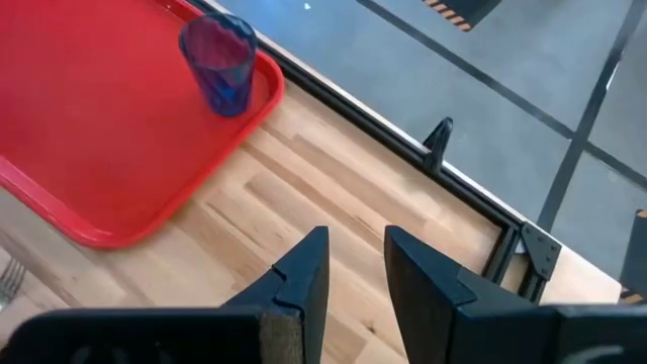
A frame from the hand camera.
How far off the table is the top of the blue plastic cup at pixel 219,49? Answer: 4.4 inches
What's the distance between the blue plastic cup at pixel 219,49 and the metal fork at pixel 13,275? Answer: 14.0 inches
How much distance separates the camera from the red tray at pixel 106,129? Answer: 17.4 inches
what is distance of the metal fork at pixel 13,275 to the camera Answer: 14.2 inches
